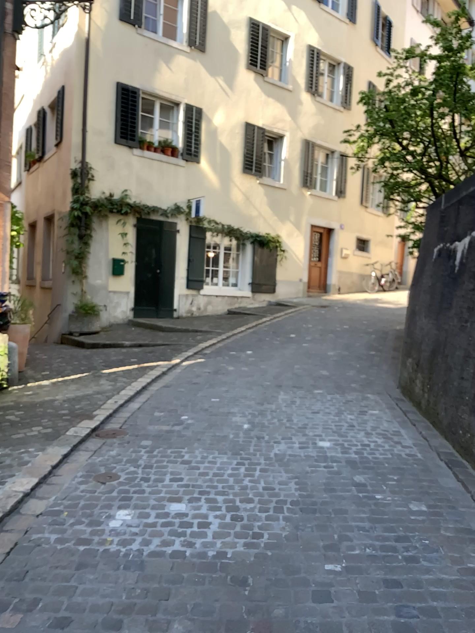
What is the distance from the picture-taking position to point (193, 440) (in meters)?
4.25

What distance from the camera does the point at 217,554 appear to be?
2.56 metres

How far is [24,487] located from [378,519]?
207 cm

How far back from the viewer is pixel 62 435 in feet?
13.8

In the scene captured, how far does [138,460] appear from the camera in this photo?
12.4ft

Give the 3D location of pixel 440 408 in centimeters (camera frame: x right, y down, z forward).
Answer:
(175, 81, 460)

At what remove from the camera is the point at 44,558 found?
2.50 meters

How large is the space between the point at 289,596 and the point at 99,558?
0.91 meters

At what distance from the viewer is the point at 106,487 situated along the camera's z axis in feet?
10.8

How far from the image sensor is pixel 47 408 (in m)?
4.90

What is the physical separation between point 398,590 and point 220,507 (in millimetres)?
1102

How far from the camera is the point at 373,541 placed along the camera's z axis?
106 inches

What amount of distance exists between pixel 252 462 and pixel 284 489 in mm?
500

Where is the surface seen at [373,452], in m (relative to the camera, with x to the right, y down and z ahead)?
(1.02, 1.04, 4.00)

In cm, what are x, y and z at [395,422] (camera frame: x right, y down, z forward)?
(141, 97, 476)

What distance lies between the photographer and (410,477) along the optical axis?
354 cm
